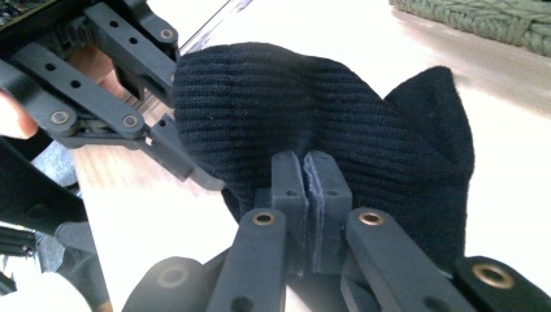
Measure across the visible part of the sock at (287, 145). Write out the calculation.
Actual span ~ 9.8 cm
Opposite edges: (178, 131), (472, 170)
Apparent span = sqrt((472 - 178)**2 + (170 - 131)**2) = 297 px
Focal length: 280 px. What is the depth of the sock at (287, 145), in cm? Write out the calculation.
Depth = focal length * actual span / apparent span = 280 * 9.8 / 297 = 9.2 cm
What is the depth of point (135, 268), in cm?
13.8
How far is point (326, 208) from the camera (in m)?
0.067
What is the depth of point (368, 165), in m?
0.086
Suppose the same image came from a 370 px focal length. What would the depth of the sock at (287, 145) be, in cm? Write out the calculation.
Depth = focal length * actual span / apparent span = 370 * 9.8 / 297 = 12.2 cm
